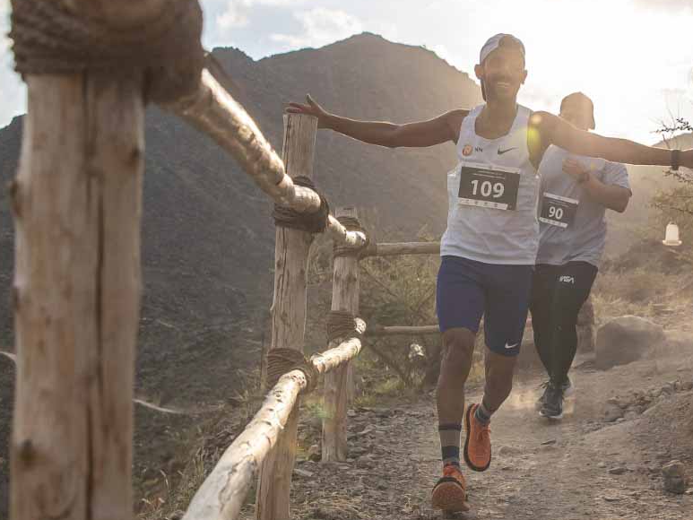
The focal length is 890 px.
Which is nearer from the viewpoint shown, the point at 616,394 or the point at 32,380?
the point at 32,380

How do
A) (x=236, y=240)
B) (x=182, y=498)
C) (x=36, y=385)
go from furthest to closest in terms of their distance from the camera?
1. (x=236, y=240)
2. (x=182, y=498)
3. (x=36, y=385)

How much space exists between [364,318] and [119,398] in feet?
28.7

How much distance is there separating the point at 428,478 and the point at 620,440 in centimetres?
138

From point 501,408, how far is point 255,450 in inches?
212

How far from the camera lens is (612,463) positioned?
506cm

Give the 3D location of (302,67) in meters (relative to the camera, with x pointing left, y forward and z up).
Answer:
(3.10, 64.11, 13.72)

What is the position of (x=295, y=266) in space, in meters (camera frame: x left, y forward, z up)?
(0.18, 3.32, -0.02)

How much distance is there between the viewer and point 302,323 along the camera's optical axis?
3.37m

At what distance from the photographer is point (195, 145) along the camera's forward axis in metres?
50.3

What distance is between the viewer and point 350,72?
67.5 meters

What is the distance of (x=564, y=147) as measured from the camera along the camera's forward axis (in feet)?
13.0

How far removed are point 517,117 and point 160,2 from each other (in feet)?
10.2

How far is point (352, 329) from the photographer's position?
4.79m

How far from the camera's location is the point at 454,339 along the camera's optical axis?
3.96m

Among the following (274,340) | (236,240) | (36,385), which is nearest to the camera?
(36,385)

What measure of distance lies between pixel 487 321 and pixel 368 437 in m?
2.16

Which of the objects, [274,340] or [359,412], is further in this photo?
[359,412]

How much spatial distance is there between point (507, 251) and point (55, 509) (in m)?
3.14

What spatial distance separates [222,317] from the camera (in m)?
34.5

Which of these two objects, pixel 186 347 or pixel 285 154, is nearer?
pixel 285 154

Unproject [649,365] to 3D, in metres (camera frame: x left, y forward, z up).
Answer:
(-2.75, 7.94, -0.96)

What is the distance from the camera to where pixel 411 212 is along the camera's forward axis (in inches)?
1966
